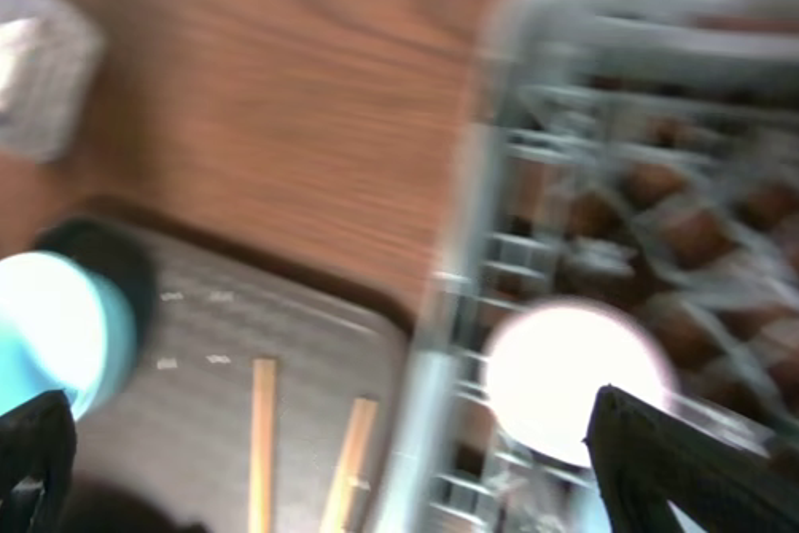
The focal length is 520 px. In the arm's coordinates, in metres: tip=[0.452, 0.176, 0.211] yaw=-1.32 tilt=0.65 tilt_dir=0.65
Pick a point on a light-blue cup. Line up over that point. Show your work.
Light-blue cup: at (42, 326)
Where the gripper would land: (418, 378)
Error right in the picture ~ -0.284 m
Error up in the picture ~ 0.017 m
Picture right, in the arm's axes = (cos(yaw), sin(yaw)) = (cos(-1.32), sin(-1.32)) = (0.248, -0.969)
Picture up, in the arm's axes = (-sin(yaw), cos(yaw)) = (0.969, 0.248)
Move = error right * picture right + error up * picture up = -0.284 * (0.248, -0.969) + 0.017 * (0.969, 0.248) = (-0.054, 0.279) m
Target = tip + move = (0.452, 0.176) + (-0.054, 0.279) = (0.398, 0.455) m
Length of the move = sqrt((-0.054)**2 + 0.279**2) = 0.284 m
Already lined up (within 0.02 m)? 0.284 >= 0.02, so no
